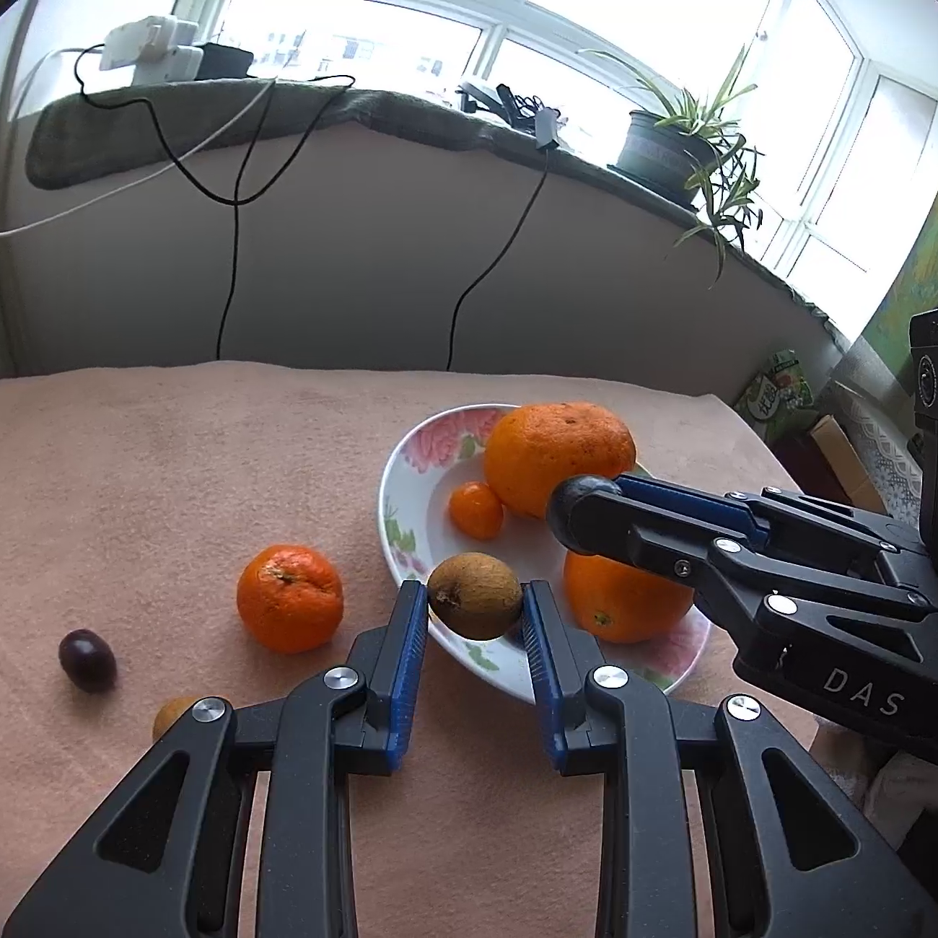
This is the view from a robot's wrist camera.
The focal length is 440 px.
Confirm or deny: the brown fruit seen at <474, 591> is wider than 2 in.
no
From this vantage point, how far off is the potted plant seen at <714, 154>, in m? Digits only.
0.358
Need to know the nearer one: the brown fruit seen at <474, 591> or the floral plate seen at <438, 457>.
brown fruit
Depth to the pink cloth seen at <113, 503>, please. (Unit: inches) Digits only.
6.3
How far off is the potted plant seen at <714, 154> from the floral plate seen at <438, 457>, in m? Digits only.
0.494
